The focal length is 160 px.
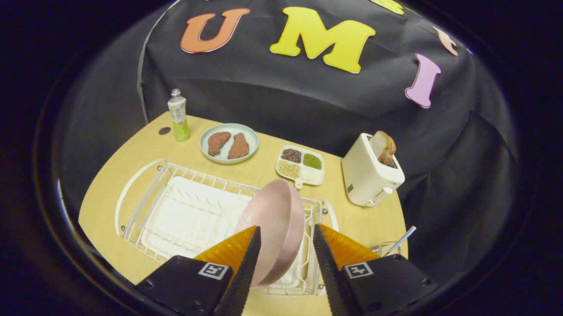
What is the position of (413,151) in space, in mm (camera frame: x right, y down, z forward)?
(673, -51, 585)

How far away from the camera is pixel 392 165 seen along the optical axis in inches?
14.85

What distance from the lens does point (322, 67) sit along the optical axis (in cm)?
46.5

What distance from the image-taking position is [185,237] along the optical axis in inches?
10.07

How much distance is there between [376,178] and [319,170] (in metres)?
0.20

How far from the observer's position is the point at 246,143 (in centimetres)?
53.9

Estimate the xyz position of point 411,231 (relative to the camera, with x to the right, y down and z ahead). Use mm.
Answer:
(285, 181, 210)

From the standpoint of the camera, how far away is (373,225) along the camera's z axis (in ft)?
1.25

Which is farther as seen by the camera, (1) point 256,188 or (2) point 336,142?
(2) point 336,142

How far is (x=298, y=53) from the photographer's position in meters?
0.44

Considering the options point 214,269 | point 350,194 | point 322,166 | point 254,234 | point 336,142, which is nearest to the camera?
point 214,269

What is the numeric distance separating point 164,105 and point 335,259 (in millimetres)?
977

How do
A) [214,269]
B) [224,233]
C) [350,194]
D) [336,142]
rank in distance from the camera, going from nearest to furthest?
[214,269], [224,233], [350,194], [336,142]

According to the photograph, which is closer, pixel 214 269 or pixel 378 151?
pixel 214 269

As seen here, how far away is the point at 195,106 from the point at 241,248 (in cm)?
76.6

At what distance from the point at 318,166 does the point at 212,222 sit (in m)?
0.39

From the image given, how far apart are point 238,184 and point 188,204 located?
0.498 ft

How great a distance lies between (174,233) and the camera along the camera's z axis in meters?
0.26

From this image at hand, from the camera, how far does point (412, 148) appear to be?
576 mm

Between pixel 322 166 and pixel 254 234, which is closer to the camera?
pixel 254 234

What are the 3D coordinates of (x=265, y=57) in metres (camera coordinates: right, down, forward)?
(-0.066, -0.434, 0.461)

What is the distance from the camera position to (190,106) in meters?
0.64

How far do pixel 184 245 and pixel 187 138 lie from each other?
438mm
